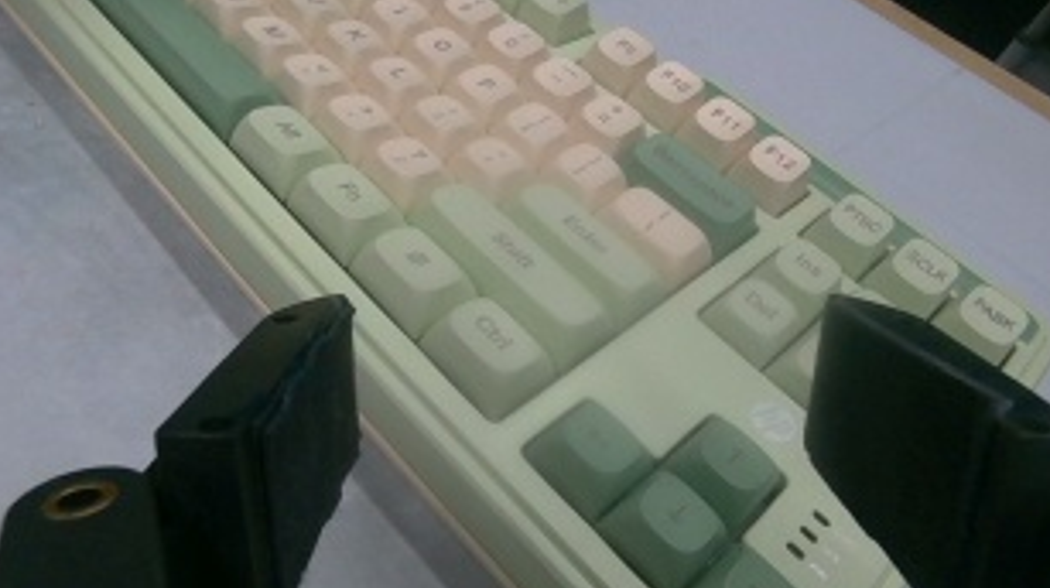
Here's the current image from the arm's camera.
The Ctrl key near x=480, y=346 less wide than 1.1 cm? no
